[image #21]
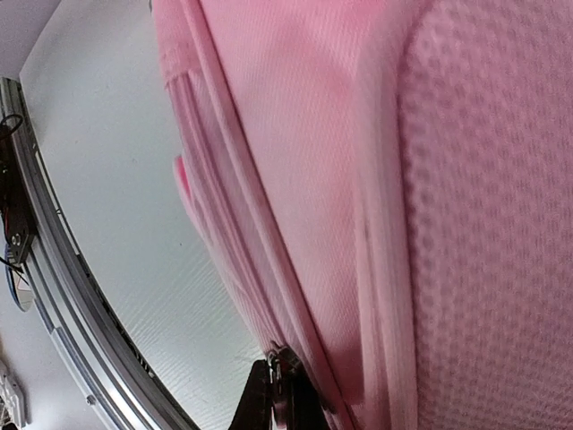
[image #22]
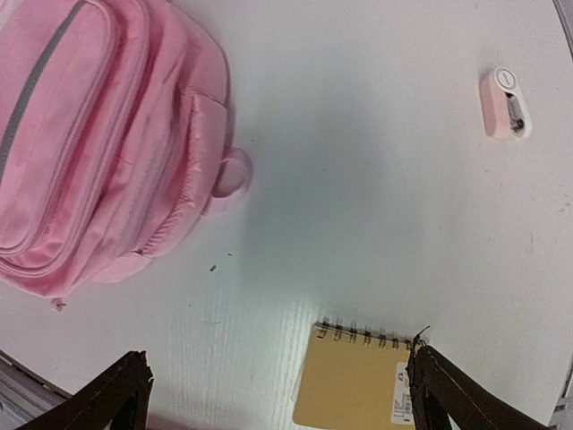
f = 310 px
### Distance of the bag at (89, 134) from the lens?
Roughly 7.2 in from the viewpoint.

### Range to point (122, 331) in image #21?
Estimated at 9.2 in.

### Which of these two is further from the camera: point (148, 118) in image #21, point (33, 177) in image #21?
That's point (33, 177) in image #21.

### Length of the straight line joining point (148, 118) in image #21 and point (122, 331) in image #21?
My estimate is 7.1 in.

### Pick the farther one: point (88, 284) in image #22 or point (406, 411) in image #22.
Point (88, 284) in image #22 is deeper.

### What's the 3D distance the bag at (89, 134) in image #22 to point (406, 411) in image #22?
Looks like 12.1 in.

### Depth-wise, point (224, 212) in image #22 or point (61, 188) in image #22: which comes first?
point (61, 188) in image #22

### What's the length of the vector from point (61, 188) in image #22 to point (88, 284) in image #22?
Roughly 5.6 in.

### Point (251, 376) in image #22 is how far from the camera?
Its depth is about 9.8 in.

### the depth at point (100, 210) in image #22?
Approximately 7.6 in.

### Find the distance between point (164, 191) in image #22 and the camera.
Close to 8.2 in.

